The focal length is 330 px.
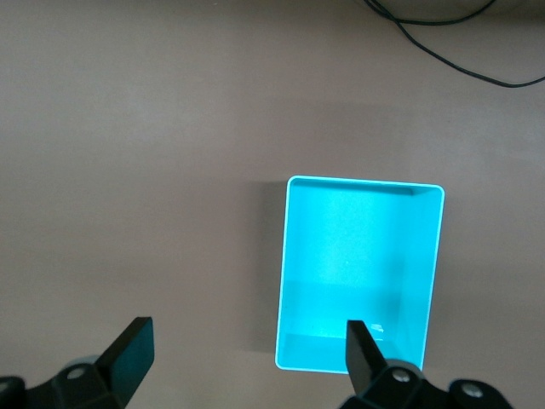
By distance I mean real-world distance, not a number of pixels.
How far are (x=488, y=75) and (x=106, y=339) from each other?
870mm

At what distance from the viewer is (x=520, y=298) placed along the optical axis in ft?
2.010

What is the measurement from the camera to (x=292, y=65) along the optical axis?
0.578 meters

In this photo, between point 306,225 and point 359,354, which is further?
point 306,225

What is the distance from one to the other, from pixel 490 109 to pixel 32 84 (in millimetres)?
825

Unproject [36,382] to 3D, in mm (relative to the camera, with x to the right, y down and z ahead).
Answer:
(-490, 363, 673)

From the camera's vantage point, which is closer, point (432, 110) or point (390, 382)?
point (390, 382)

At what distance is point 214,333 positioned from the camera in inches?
25.37

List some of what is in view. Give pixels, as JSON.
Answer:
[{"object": "bin", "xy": [365, 184]}]

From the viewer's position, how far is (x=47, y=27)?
1.923 ft

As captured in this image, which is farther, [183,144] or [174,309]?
[174,309]

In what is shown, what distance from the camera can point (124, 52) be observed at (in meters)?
0.586

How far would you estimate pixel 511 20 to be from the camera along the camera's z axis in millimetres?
555

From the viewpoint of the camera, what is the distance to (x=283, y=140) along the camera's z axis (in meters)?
0.594

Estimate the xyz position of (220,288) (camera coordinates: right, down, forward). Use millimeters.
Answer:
(-104, 159, 633)

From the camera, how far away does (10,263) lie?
64.3 cm

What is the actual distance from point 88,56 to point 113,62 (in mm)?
48

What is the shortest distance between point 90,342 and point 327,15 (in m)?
0.766
